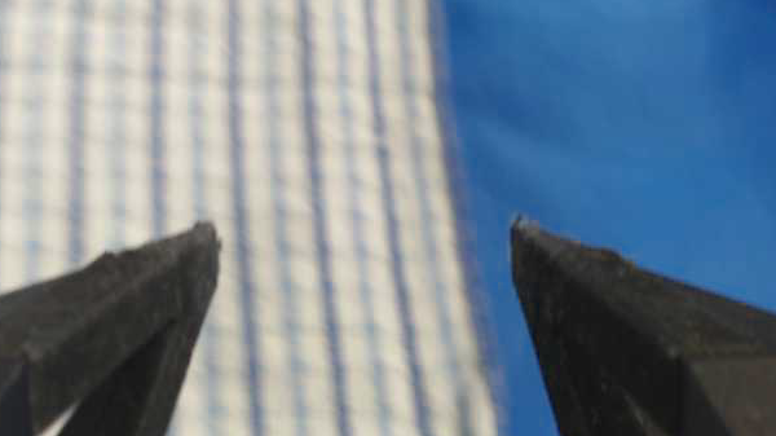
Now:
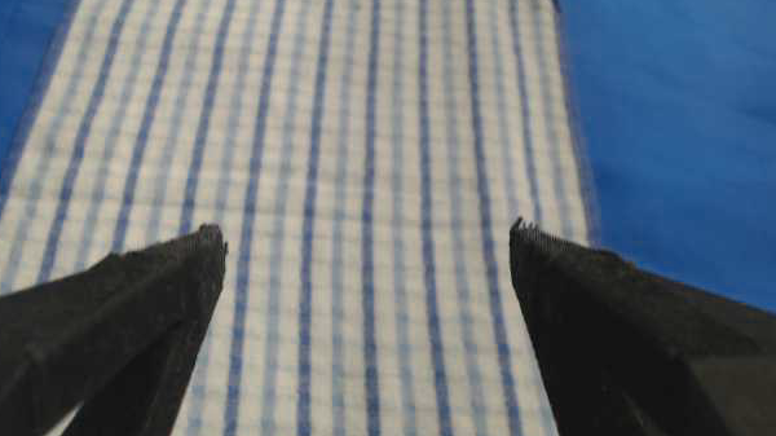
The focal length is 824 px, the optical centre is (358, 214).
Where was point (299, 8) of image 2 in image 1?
out of view
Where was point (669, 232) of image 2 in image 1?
[538, 101]
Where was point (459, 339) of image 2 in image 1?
[276, 259]
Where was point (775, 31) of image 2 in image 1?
out of view
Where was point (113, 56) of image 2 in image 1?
out of view
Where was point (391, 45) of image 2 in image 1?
out of view
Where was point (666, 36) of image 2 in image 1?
out of view
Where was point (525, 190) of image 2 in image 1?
[370, 49]
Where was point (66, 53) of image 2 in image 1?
out of view
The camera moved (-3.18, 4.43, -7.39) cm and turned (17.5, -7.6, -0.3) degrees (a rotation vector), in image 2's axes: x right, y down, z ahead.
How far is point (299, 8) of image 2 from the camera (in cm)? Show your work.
Same point in image 1: out of view, so can't triangulate
Depth ≈ 45.9 cm
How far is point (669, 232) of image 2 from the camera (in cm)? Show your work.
Same point in image 1: (538, 101)
Lens distortion: small
Without the rotation = (538, 101) rotated by (-17.5, 7.6, 0.3) degrees = (659, 357)
Disparity in y = 357 − 232 = 125 px
Pixels from centre = 357 − 214 = 143 px
Depth = (focal length × move down − pixels from centre × move ahead) / disparity = (824 × 4.43 − 143 × (-7.39)) / 125 = (3650.32 − (-1056.77)) / 125 = 4707.09 / 125 = 37.7 cm
